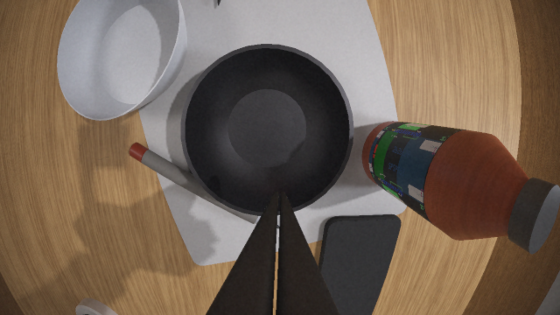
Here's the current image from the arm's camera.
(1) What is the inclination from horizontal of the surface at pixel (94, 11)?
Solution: 76°
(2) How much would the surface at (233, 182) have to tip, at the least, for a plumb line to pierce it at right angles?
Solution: 55°
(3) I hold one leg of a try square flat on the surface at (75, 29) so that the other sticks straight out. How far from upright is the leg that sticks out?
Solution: 78°
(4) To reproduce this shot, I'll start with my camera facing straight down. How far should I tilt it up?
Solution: 11°
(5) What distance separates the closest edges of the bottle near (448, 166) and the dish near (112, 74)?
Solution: 15.1 cm
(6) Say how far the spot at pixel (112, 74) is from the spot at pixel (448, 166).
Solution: 24.7 cm
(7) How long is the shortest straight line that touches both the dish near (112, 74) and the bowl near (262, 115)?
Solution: 1.9 cm
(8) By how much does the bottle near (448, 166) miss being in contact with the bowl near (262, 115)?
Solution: 2.6 cm
